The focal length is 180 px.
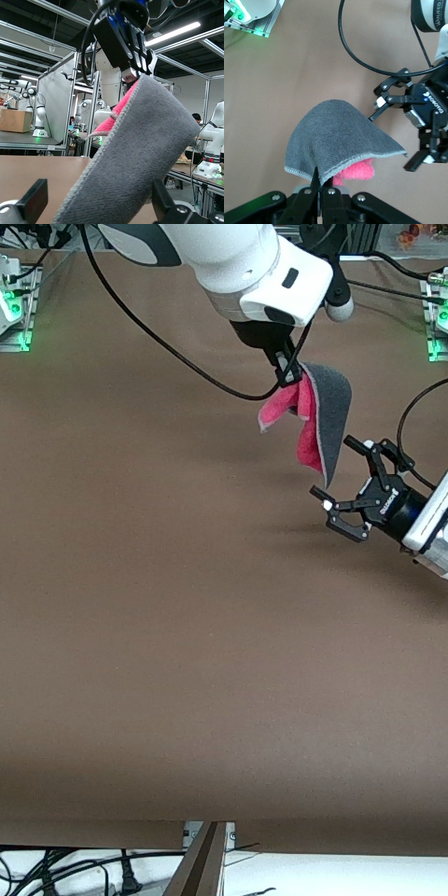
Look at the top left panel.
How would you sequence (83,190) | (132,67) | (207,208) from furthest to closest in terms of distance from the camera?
(207,208) → (132,67) → (83,190)

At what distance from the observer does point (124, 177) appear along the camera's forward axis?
13.8cm

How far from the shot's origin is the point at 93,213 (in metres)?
0.12

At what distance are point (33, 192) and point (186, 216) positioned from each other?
0.10 metres

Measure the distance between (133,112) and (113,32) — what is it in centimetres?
17.5

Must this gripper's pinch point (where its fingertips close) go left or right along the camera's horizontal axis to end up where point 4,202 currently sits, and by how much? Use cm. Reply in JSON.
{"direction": "left", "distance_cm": 35.5}

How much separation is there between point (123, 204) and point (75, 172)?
1.01 metres

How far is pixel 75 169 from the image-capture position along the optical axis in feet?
3.76

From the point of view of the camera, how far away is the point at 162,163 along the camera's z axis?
6.11 inches

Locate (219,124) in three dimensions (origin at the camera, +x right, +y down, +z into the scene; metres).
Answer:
(0.960, 0.110, 1.595)

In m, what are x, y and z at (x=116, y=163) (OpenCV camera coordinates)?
(0.003, 0.040, 0.138)

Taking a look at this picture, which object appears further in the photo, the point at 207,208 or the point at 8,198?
the point at 207,208

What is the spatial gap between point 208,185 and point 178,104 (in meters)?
1.45

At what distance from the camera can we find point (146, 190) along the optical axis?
14.7 centimetres

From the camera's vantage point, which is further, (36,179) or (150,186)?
(36,179)

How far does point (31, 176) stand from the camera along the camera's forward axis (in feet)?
2.94

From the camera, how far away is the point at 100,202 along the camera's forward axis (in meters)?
0.13

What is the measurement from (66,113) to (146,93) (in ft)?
7.08

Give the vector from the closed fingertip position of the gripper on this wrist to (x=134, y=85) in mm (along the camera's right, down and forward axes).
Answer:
(31, -89, 9)

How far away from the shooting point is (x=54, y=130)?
2.48 m

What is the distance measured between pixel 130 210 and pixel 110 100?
30.01 inches

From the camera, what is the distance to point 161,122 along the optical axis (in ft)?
0.53

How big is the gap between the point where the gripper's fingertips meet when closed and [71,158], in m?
1.36

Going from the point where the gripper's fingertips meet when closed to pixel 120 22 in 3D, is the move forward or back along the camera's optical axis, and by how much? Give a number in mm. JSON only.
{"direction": "forward", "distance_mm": 140}

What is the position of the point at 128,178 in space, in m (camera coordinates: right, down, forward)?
(0.012, 0.051, 0.139)

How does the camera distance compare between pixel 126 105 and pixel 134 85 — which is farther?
pixel 134 85

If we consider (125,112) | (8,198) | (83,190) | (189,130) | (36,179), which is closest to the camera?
(83,190)
